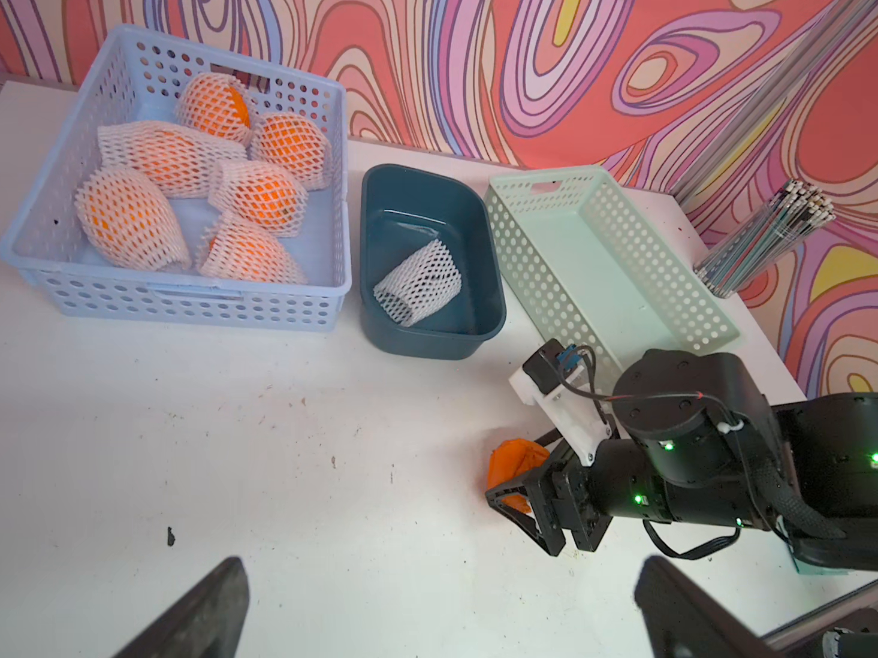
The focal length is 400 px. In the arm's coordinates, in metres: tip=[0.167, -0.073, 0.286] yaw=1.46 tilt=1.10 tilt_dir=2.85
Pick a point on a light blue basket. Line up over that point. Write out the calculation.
Light blue basket: at (175, 302)
Going straight down, the gripper lands at: (319, 627)
Offset right in the image ≈ -0.168 m
Offset up in the image ≈ 0.227 m
Image right, in the arm's axes = (cos(yaw), sin(yaw)) = (cos(1.46), sin(1.46)) = (0.111, 0.994)
Image up, in the arm's axes = (-sin(yaw), cos(yaw)) = (-0.994, 0.111)
Move = offset right × image right + offset up × image up = -0.168 × (0.111, 0.994) + 0.227 × (-0.994, 0.111) = (-0.244, -0.142) m
Goal = tip + move = (0.167, -0.073) + (-0.244, -0.142) = (-0.077, -0.215) m
Distance to move = √((-0.244)² + (-0.142)²) = 0.282 m
Lined up already (within 0.02 m)? 0.282 ≥ 0.02, so no
